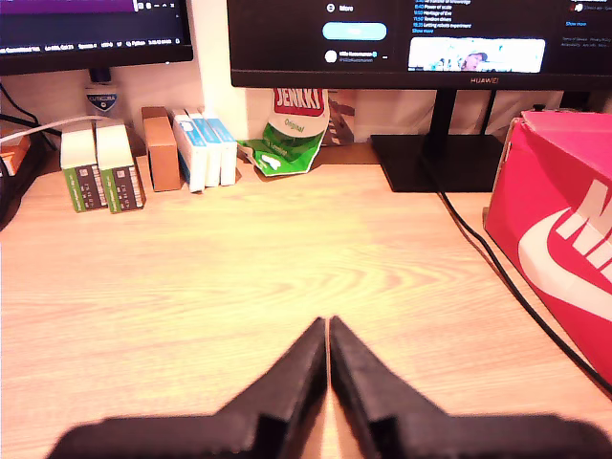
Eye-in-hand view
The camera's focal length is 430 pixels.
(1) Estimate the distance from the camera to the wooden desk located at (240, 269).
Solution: Along the camera's viewing axis, the wooden desk located at (240, 269) is 372 mm out.
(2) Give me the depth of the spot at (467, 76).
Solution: By my estimate, the spot at (467, 76) is 480 mm from the camera.
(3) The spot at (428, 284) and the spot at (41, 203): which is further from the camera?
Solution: Between the spot at (428, 284) and the spot at (41, 203), the one lying at greater depth is the spot at (41, 203).
